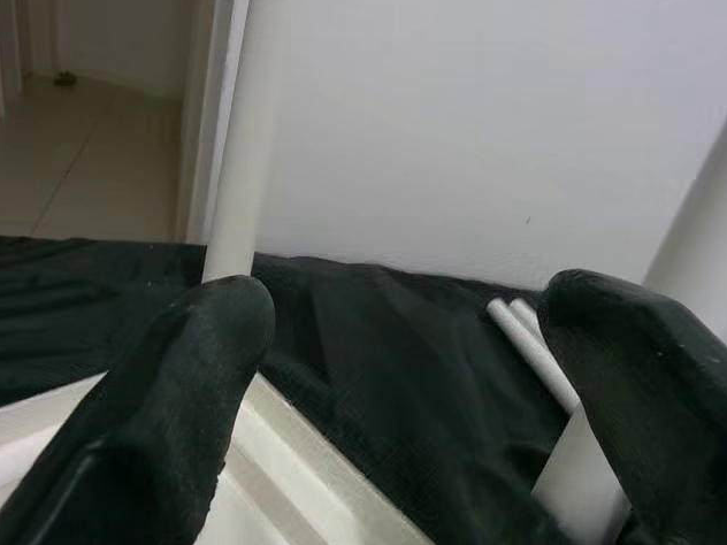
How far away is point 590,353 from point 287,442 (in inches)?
12.14

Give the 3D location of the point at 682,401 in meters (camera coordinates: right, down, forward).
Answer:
(0.044, 0.018, 0.062)

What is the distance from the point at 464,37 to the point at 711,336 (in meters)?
0.572

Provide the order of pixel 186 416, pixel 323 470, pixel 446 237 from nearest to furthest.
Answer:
pixel 186 416 → pixel 323 470 → pixel 446 237

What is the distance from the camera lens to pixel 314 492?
329mm

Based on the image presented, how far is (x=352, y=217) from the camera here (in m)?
0.633

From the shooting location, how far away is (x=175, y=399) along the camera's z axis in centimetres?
6.2

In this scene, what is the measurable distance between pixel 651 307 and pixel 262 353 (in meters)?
0.071

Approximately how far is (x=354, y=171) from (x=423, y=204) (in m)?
0.120

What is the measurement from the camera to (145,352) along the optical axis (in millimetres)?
65

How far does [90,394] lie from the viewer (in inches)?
2.39

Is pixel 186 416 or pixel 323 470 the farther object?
pixel 323 470

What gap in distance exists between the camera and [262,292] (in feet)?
0.319

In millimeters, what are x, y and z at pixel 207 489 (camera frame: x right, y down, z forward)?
(-25, 34, 73)

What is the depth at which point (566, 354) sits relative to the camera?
0.091 meters

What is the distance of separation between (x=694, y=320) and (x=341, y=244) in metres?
0.587

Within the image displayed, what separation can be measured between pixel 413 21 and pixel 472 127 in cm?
16.0

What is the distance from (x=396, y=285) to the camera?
2.047 feet

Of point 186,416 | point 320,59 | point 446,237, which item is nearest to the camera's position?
point 186,416

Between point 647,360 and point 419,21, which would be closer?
point 647,360

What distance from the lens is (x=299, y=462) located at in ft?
1.126

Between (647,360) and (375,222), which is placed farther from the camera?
(375,222)

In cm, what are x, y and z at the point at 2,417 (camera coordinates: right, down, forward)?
(-22.0, 8.9, 28.4)
